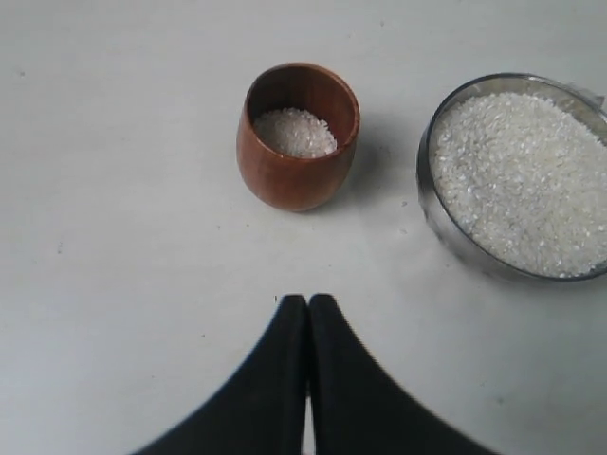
> What is the depth value of the spot at pixel (x=563, y=24)? In metres, please. Answer in JSON.
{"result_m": 0.439}
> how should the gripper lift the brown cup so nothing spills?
hold it gently and keep it upright
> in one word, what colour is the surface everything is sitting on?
white
> Estimate depth: the cup at (x=297, y=142). In metres, please. Answer in JSON.
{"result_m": 0.309}
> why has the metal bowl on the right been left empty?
it isn't empty, it's full of small white grains.
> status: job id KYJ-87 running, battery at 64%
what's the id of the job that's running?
it's KYJ-87
